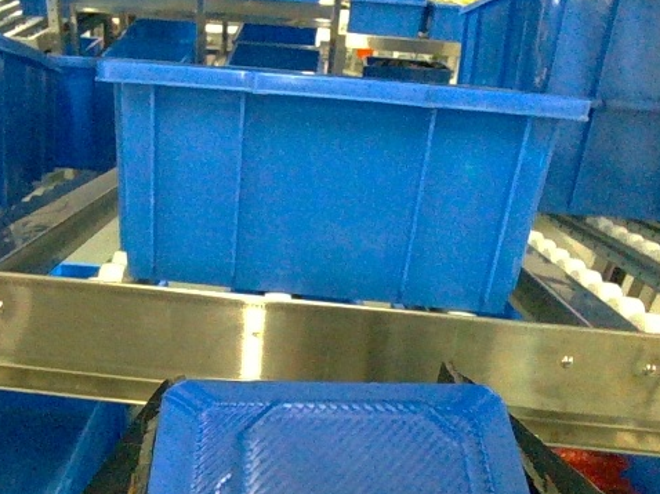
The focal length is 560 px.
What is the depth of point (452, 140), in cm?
39.1
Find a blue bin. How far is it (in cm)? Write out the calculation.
Location: (289, 485)
Edges: (148, 486), (526, 486)
Apparent span = 526 - 148 = 378 px
Actual span: about 4.7 cm
Distance from the camera = focal length * actual span / apparent span = 560 * 4.7 / 378 = 7.0 cm
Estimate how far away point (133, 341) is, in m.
0.406
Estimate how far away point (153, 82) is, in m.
0.387
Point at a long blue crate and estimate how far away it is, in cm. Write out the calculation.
Location: (242, 163)
Edges: (120, 168), (535, 205)
Apparent span = sqrt((535 - 120)^2 + (205 - 168)^2) = 417 px
Actual span: about 30.9 cm
Distance from the camera = focal length * actual span / apparent span = 560 * 30.9 / 417 = 41.5 cm
